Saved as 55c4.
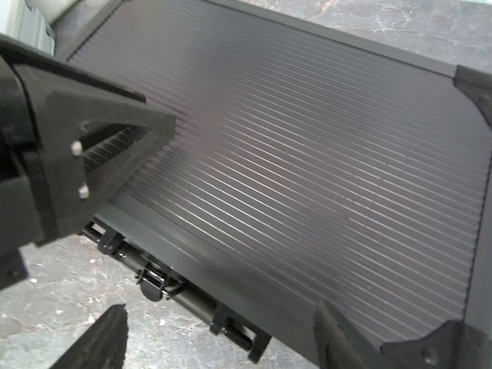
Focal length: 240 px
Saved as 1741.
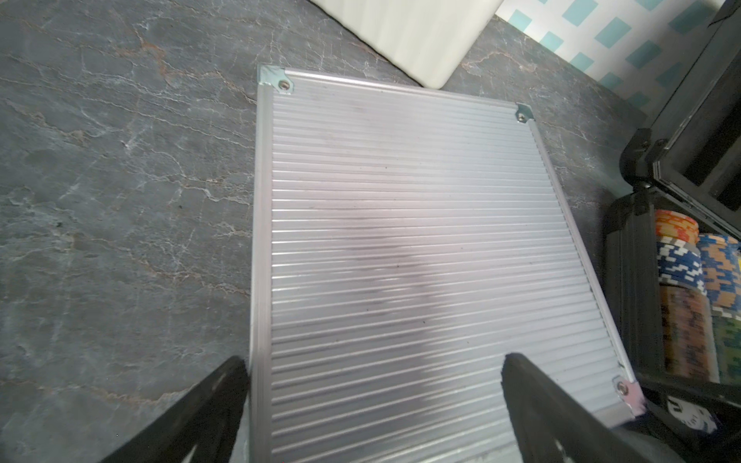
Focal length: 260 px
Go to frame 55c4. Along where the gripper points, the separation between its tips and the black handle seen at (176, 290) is 4.9 centimetres.
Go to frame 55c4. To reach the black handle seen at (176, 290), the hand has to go left.
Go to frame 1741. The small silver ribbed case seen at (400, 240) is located 7.1 centimetres from the end effector's fingertips.
